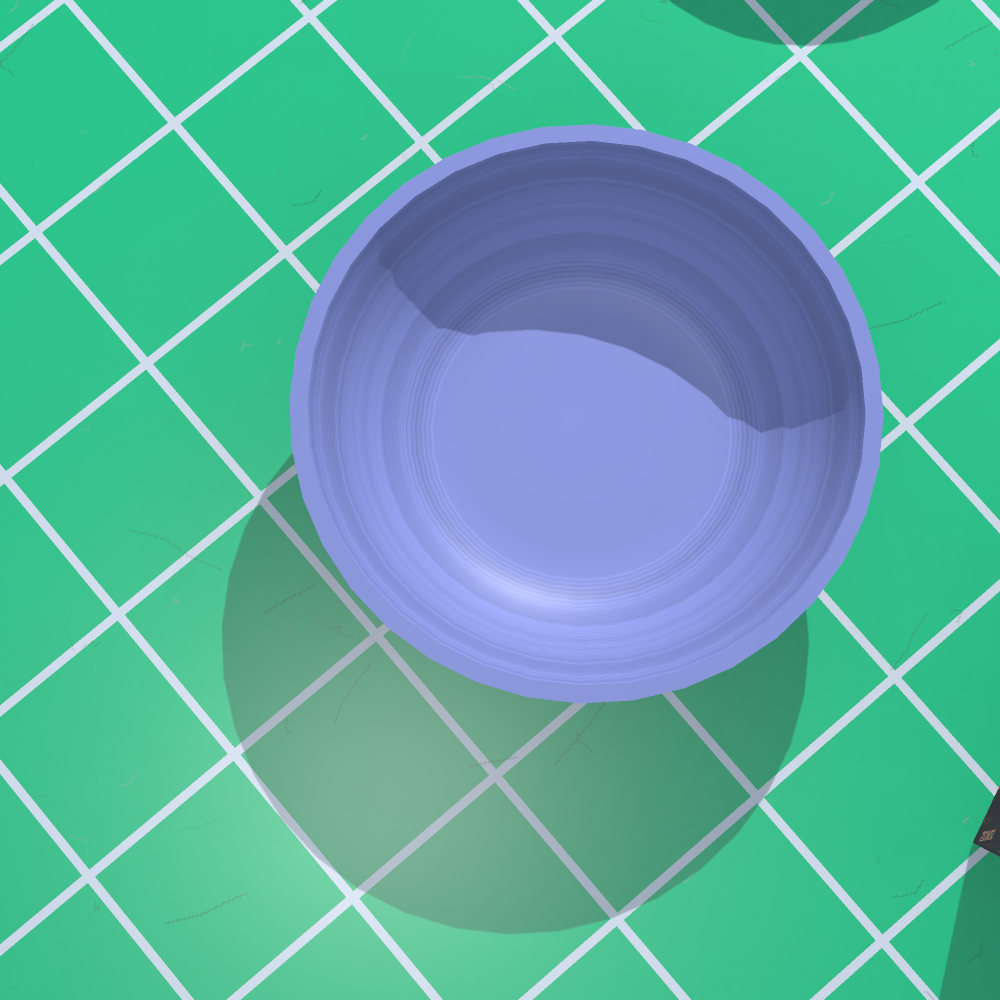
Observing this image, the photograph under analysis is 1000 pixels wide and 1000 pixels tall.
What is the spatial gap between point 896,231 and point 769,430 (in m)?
0.047

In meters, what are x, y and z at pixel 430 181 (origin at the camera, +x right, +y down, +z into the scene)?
(-0.012, -0.055, 0.383)

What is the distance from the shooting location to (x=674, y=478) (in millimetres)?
393

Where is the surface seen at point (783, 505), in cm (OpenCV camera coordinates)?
(4.9, 0.1, 38.6)

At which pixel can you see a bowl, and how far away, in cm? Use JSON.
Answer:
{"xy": [586, 413], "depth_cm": 39.5}

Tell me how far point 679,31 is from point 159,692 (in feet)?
0.505

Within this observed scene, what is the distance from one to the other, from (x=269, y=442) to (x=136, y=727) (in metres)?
0.055

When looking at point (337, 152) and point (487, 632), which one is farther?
point (337, 152)

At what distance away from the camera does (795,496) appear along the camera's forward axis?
1.262ft

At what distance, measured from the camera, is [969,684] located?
39.1 cm

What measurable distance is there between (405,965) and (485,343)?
0.110m

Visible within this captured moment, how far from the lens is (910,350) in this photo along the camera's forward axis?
1.320 ft

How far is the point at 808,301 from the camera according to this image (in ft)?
1.264

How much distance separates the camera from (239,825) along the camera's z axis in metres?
0.385

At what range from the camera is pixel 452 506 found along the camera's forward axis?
39.2 cm

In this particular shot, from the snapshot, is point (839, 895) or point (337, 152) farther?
point (337, 152)

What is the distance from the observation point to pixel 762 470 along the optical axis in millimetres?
391
